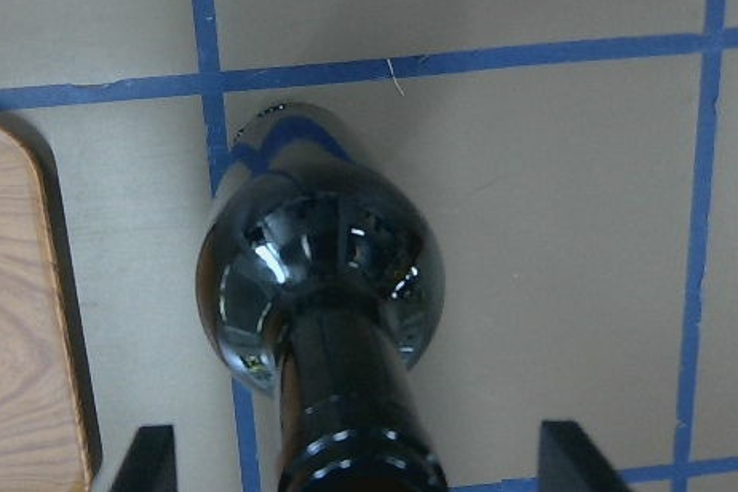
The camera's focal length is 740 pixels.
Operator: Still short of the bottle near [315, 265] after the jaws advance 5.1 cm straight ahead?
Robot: No
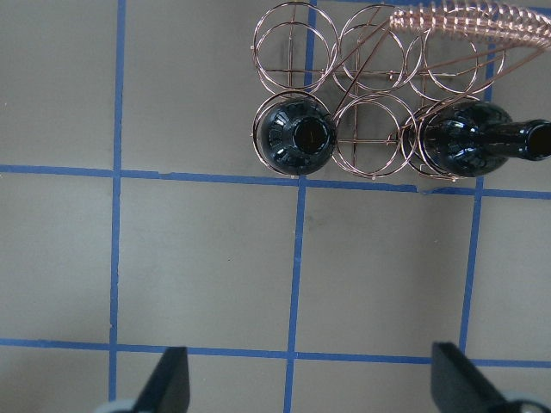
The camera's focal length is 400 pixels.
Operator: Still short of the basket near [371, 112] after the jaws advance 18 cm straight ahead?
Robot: Yes
